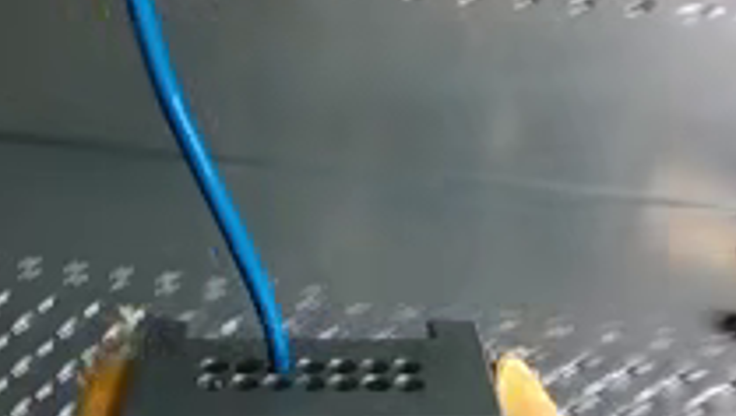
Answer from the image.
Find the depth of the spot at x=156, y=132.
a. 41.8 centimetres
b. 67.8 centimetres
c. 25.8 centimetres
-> a
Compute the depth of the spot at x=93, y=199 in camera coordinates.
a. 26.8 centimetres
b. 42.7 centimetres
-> b
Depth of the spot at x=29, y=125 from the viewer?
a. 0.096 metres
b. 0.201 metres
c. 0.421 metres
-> c
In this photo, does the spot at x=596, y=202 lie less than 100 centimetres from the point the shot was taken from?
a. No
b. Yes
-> b
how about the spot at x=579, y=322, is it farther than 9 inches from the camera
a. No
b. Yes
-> b
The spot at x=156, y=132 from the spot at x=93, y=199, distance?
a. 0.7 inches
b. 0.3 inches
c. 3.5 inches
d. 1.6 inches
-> d
